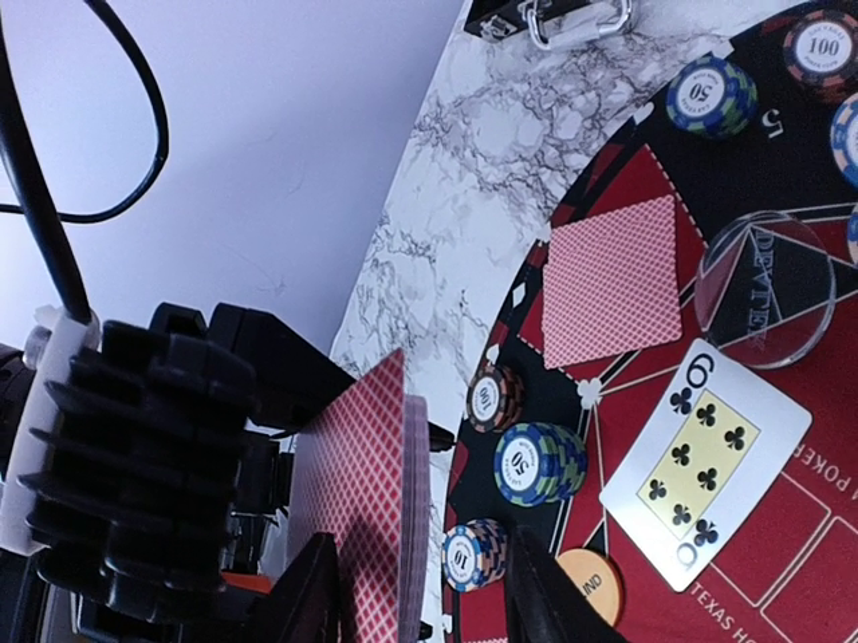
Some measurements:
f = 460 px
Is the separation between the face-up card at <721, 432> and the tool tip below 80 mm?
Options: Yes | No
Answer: No
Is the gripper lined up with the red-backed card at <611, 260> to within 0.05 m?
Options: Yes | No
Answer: No
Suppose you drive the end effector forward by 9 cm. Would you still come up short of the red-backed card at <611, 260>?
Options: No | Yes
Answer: Yes
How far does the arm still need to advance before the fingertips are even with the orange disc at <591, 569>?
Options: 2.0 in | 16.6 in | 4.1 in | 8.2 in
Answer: 2.0 in
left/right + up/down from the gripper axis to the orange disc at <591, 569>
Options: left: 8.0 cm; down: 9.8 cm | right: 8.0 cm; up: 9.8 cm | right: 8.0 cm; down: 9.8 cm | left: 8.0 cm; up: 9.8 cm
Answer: right: 8.0 cm; down: 9.8 cm
